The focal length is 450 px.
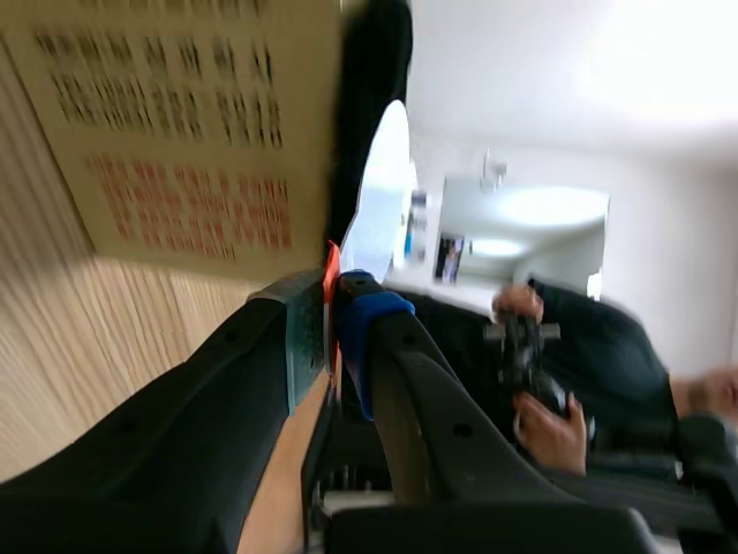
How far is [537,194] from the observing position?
2378 millimetres

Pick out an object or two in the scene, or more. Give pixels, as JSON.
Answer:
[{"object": "white paddle", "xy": [381, 191]}]

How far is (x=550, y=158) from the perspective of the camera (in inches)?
90.85

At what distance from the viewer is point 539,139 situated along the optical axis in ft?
7.22

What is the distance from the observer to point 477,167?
7.862 feet

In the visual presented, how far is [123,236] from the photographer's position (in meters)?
0.17

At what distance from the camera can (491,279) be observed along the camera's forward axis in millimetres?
2644

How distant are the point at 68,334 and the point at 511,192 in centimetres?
243.0

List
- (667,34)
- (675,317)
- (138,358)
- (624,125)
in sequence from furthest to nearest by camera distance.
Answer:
(675,317)
(624,125)
(667,34)
(138,358)

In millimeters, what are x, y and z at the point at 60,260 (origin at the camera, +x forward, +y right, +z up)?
(168, -119, 5)

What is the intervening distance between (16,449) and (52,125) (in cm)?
11.8

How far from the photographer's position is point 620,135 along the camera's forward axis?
6.561 ft

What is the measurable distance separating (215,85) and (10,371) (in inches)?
4.85

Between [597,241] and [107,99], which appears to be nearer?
[107,99]

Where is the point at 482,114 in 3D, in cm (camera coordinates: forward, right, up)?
(209.8, 49.5, 74.5)

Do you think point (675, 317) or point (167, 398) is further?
point (675, 317)

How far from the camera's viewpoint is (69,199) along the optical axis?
6.52 inches

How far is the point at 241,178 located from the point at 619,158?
98.19 inches
